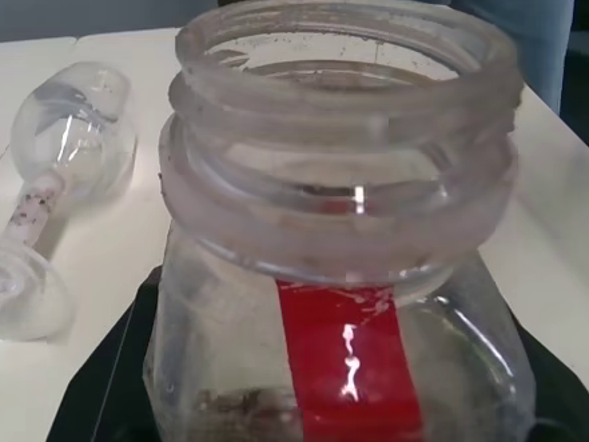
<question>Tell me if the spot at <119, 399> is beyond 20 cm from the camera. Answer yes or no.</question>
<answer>No.</answer>
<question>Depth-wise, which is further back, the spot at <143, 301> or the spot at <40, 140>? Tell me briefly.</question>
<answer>The spot at <40, 140> is more distant.</answer>
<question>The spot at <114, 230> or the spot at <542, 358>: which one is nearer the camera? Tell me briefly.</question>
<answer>The spot at <542, 358>.</answer>
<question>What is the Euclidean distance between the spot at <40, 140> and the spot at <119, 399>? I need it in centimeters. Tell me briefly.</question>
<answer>It comes to 24.9 cm.</answer>
